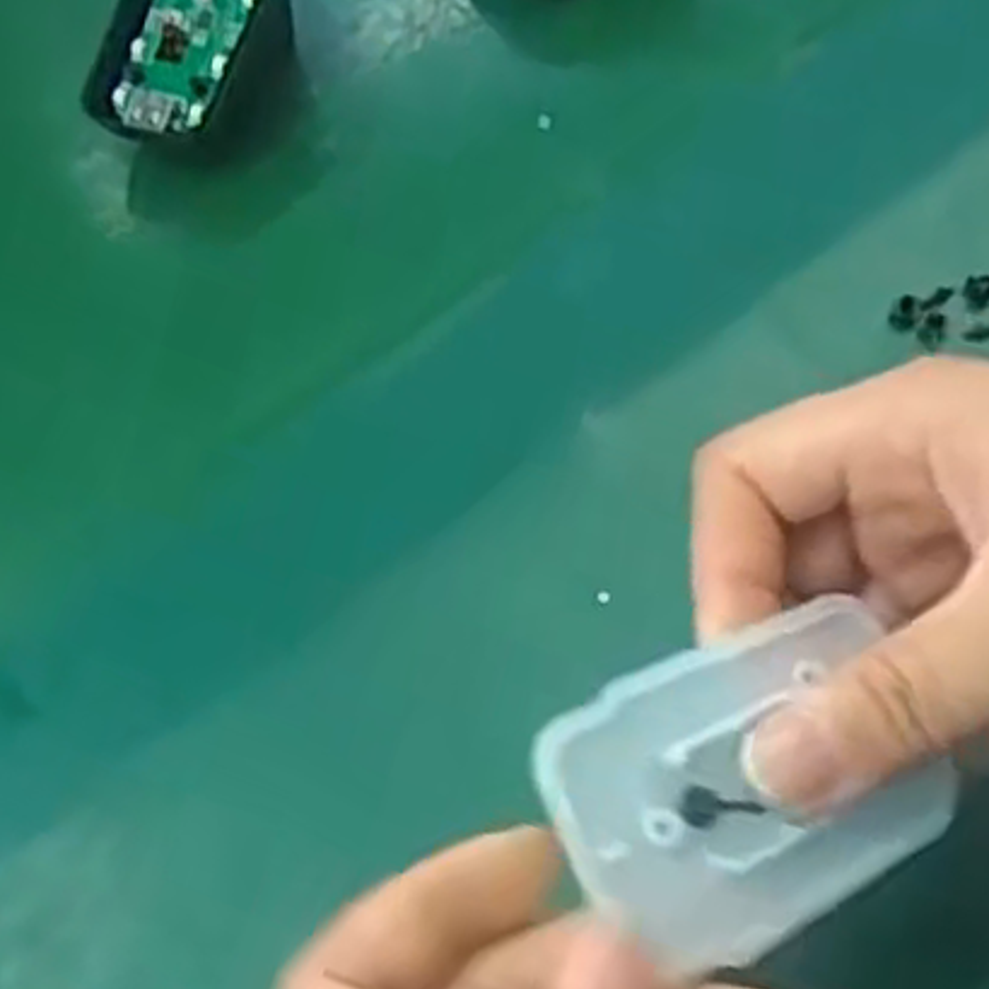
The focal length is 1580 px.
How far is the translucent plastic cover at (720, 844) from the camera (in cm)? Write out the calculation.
Endpoints: (540, 805), (883, 628)
Actual size ≈ 6.2 cm
Size in the image = √((883 - 540)² + (805 - 628)²) = 386 px
Depth = focal length · actual size / size in the image = 1580 · 6.2 / 386 = 25.4 cm
